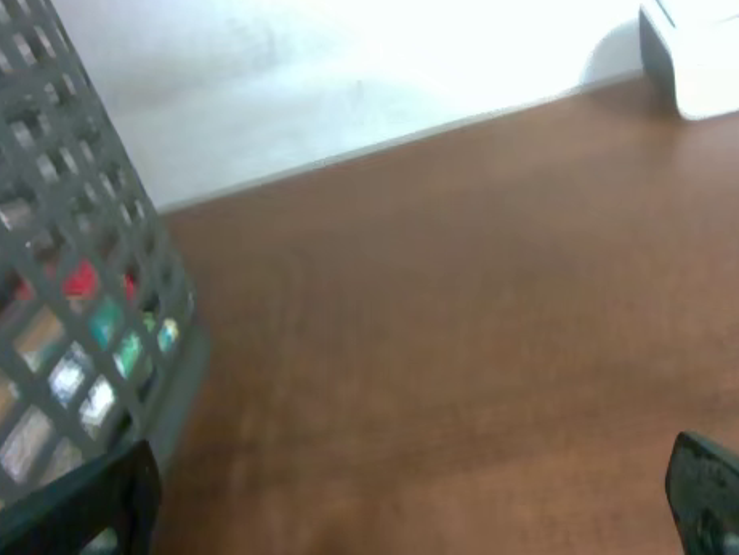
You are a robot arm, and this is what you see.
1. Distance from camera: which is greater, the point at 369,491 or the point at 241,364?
the point at 241,364
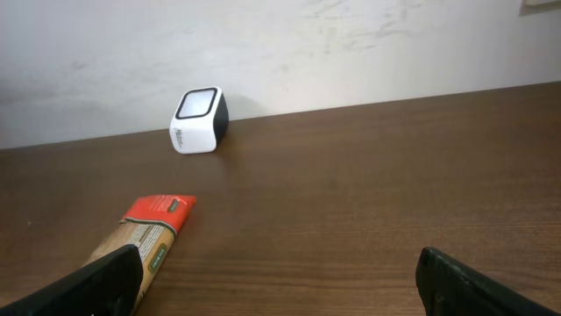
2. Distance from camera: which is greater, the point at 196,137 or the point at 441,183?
the point at 196,137
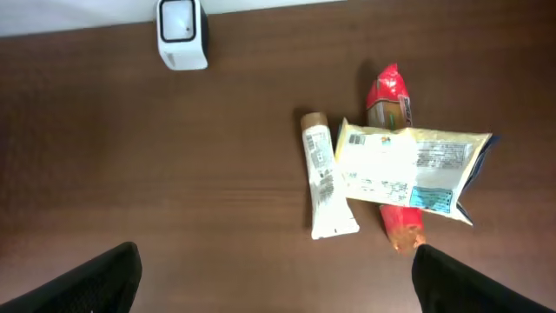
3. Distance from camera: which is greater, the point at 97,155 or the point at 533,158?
the point at 97,155
